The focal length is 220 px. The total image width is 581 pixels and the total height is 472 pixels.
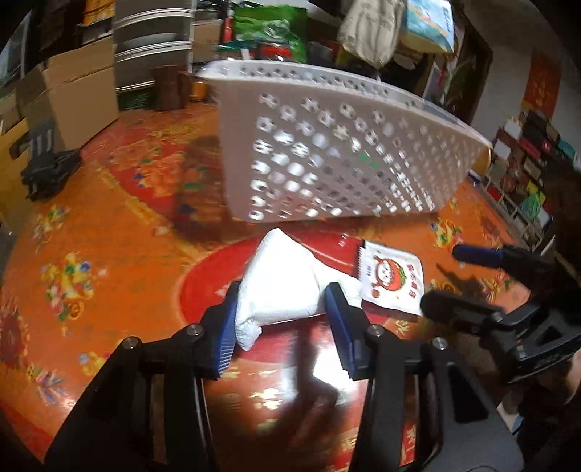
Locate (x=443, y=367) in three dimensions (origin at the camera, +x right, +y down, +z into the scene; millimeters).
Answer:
(54, 47, 50)

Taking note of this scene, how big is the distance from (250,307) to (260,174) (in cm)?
8.5

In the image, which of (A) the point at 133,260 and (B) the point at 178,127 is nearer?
(A) the point at 133,260

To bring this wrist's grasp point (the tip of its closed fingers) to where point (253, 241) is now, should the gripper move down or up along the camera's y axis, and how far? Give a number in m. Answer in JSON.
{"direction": "up", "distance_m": 0.024}

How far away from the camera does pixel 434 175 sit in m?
0.175

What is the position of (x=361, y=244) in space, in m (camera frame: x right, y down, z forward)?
(0.067, 0.014, 0.187)

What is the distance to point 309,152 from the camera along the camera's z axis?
0.441ft

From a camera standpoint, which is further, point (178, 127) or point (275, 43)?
point (275, 43)

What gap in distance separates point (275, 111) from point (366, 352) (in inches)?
4.76

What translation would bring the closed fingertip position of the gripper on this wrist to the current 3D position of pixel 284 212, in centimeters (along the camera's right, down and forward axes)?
(0.0, -4.8, 4.7)

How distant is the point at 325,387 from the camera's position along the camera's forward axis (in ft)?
0.363

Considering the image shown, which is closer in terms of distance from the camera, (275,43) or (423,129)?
(423,129)

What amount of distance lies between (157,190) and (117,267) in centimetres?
10.1

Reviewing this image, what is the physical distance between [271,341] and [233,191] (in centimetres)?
10.7

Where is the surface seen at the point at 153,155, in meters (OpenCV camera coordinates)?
(-0.185, -0.103, 0.263)

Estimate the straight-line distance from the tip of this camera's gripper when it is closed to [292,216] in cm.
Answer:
7.0

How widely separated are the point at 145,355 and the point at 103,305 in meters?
0.100

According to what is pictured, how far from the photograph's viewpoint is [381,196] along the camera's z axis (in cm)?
18.4

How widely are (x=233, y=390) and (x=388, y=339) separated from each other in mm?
93

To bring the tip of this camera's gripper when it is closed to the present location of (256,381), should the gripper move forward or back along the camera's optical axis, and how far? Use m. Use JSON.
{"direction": "back", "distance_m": 0.021}

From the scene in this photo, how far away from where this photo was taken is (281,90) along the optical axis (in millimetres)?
99

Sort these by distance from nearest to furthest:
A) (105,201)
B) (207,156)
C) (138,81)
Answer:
1. (105,201)
2. (207,156)
3. (138,81)

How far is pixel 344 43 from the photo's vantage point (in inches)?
25.71

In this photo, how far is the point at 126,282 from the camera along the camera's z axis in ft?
0.445

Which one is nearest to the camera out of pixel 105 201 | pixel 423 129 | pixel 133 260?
pixel 423 129

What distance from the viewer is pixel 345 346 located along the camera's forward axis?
0.249ft

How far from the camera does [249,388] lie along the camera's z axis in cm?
10.6
